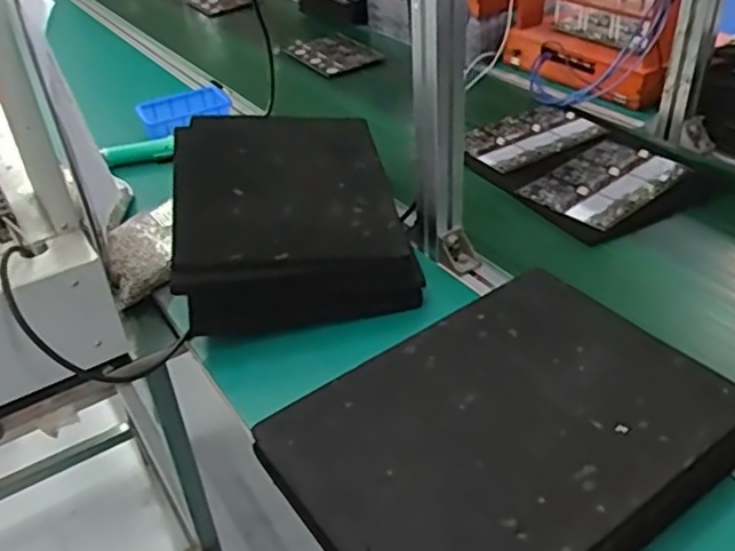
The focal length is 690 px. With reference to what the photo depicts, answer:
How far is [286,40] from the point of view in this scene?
1726 mm

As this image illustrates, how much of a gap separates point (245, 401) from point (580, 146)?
25.56 inches

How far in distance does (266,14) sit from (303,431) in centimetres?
130.3

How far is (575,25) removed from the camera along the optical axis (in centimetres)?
131.1

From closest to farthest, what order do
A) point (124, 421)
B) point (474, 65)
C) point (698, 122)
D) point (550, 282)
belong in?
point (550, 282) → point (698, 122) → point (474, 65) → point (124, 421)

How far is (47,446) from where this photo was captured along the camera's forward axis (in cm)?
139.0

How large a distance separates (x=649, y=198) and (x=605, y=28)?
49.8cm

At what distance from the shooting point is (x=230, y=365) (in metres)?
0.732

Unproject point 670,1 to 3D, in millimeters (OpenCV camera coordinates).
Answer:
(414, -374, 952)

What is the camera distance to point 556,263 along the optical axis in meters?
0.883

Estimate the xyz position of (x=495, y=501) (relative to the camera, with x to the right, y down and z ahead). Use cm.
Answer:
(9.5, 16.7, 51.4)

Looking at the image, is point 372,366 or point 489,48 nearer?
point 372,366

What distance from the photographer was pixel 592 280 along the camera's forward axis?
2.885ft

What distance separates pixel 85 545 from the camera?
1.486 m

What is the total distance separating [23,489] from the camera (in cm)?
140.8

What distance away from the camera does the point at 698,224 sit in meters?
0.862

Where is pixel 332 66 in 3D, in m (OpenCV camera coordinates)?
(-0.076, -0.445, 1.474)

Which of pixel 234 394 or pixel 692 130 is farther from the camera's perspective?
pixel 692 130

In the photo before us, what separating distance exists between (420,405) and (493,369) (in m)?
0.077

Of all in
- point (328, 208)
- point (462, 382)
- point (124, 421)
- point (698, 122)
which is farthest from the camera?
point (124, 421)

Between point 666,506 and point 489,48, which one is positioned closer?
point 666,506

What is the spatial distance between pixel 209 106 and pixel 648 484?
3.275 ft

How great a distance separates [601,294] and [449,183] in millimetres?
257
